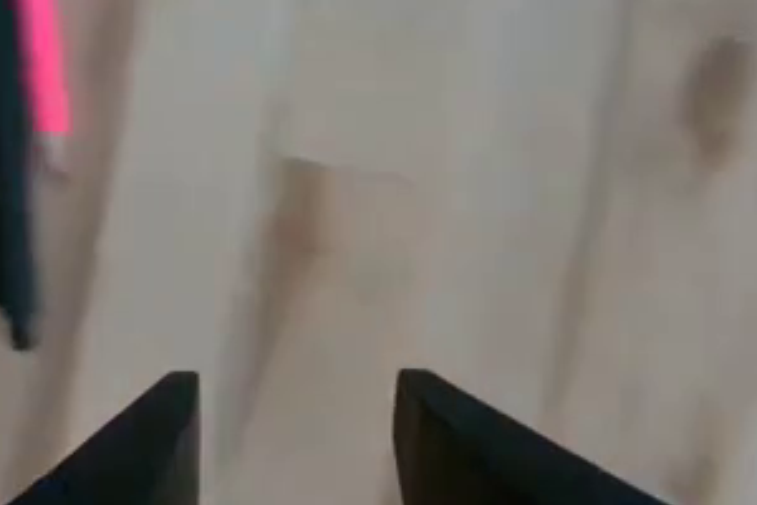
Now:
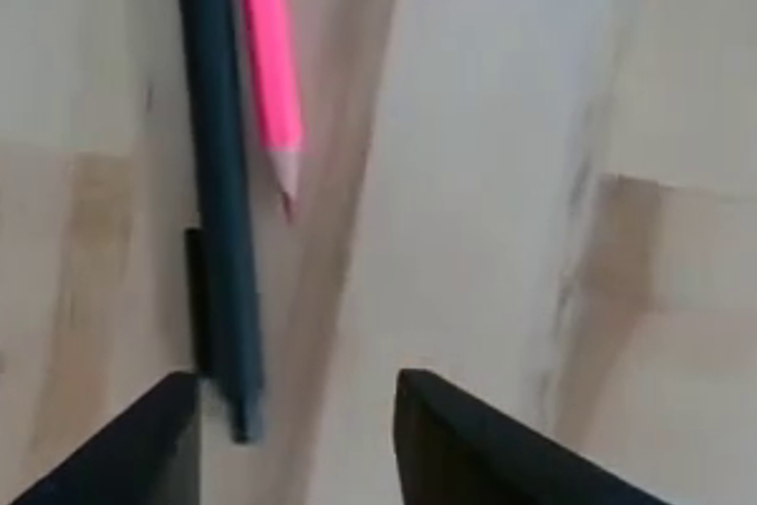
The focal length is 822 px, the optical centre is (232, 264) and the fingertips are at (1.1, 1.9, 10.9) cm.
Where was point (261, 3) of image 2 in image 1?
[37, 12]
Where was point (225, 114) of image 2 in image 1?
[10, 102]
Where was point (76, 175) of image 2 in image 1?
out of view
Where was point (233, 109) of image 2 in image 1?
[15, 99]
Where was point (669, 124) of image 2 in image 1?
[328, 121]
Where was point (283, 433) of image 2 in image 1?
[57, 342]
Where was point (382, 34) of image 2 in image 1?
[127, 49]
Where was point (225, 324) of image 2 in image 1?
[11, 262]
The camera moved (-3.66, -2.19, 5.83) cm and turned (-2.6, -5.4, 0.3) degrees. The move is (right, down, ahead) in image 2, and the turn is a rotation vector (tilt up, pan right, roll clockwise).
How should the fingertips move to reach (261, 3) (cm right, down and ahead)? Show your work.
Match in image 1: (37, 12)
Lens distortion: small
Without the rotation = (37, 12) rotated by (2.6, 5.4, -0.3) degrees = (114, -24)
Disparity in x = 114 - 261 = -147 px
Pixels from centre = 114 - 232 = -118 px
Depth = (focal length * move right - pixels from centre * move ahead) / disparity = (822 * (-3.66) - (-118) * 5.83) / (-147) = (-3008.52 - (-687.94)) / (-147) = -2320.58 / (-147) = 15.8 cm
Right of the camera = (x - centre x) * depth / focal length = (261 - 232) * 15.8 / 822 = 0.6 cm
Down from the camera = (y - centre y) * depth / focal length = (3 - 264) * 15.8 / 822 = -5.0 cm
Offset = (right, down, depth) - fingertips = (0.6, -5.0, 15.8) - (1.1, 1.9, 10.9) = (-0.5, -6.9, 4.9) cm
Between the fingers? no
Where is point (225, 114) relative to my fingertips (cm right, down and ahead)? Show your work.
Match in image 1: (10, 102)
Lens distortion: small
Without the rotation = (10, 102) rotated by (2.6, 5.4, -0.3) degrees = (89, 68)
Disparity in x = 89 - 225 = -136 px
Pixels from centre = 89 - 232 = -143 px
Depth = (focal length * move right - pixels from centre * move ahead) / disparity = (822 * (-3.66) - (-143) * 5.83) / (-136) = (-3008.52 - (-833.69)) / (-136) = -2174.83 / (-136) = 16.0 cm
Right of the camera = (x - centre x) * depth / focal length = (225 - 232) * 16.0 / 822 = -0.1 cm
Down from the camera = (y - centre y) * depth / focal length = (114 - 264) * 16.0 / 822 = -2.9 cm
Offset = (right, down, depth) - fingertips = (-0.1, -2.9, 16.0) - (1.1, 1.9, 10.9) = (-1.2, -4.8, 5.1) cm
Between the fingers? no
